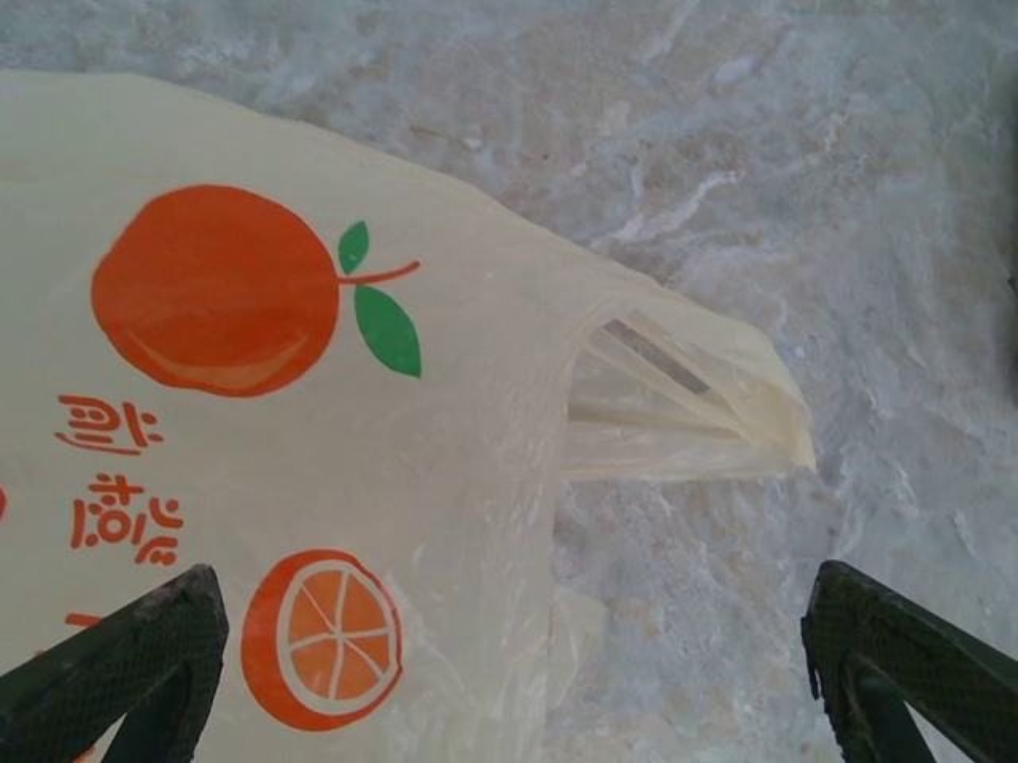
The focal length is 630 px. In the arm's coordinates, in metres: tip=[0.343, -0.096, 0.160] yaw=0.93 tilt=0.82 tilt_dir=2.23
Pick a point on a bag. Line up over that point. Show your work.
Bag: pixel (462, 318)
Going straight down, the gripper lands at: (409, 586)
Error right in the image ≈ 0.015 m
Error up in the image ≈ 0.101 m
Image right, in the arm's axes = (cos(yaw), sin(yaw)) = (cos(0.93), sin(0.93)) = (0.598, 0.802)
Image up, in the arm's axes = (-sin(yaw), cos(yaw)) = (-0.802, 0.598)
Move = error right * image right + error up * image up = 0.015 * (0.598, 0.802) + 0.101 * (-0.802, 0.598) = (-0.072, 0.072) m
Goal = tip + move = (0.343, -0.096) + (-0.072, 0.072) = (0.271, -0.024) m
Distance to move = sqrt((-0.072)^2 + 0.072^2) = 0.102 m
Lined up already (within 0.02 m)? 0.102 >= 0.02, so no
